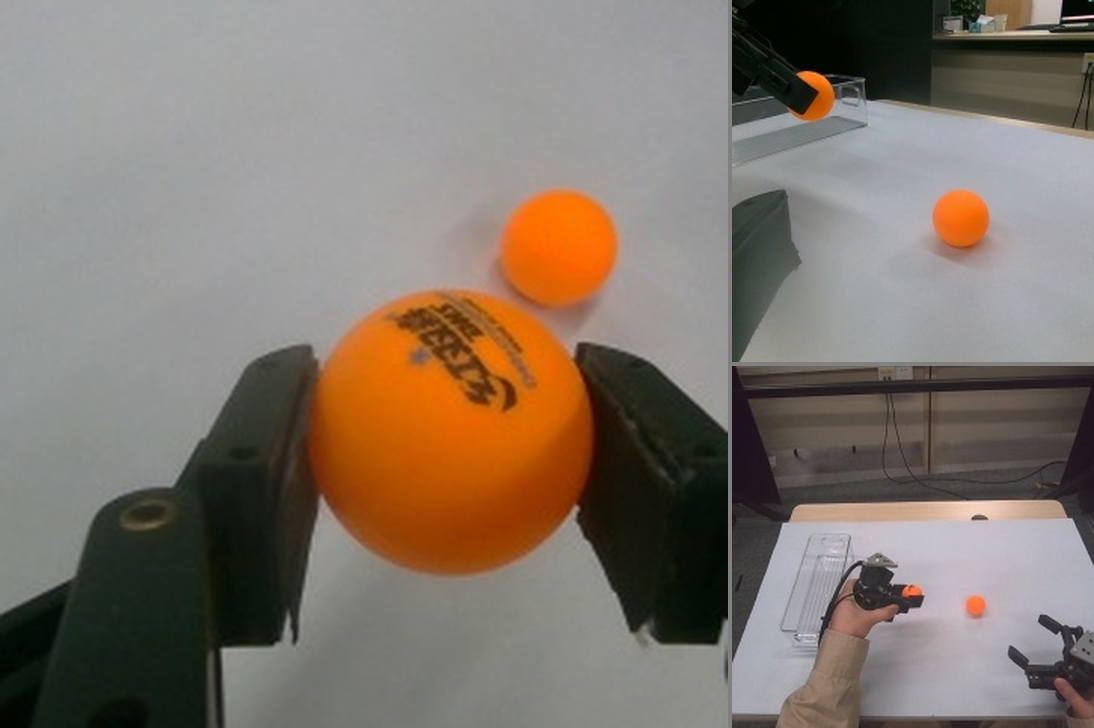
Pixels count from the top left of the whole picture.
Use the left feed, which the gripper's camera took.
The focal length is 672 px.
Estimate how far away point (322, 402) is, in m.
0.081
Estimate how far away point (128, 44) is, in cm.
25.9
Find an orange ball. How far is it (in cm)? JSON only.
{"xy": [445, 433], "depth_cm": 6.8}
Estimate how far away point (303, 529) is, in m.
0.085
